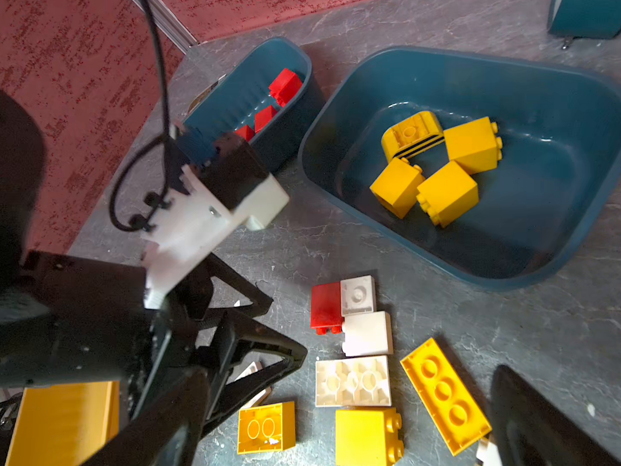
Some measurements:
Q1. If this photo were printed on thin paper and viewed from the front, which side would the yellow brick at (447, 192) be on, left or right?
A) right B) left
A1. A

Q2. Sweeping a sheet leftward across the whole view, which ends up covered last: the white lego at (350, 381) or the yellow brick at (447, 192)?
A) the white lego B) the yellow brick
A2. A

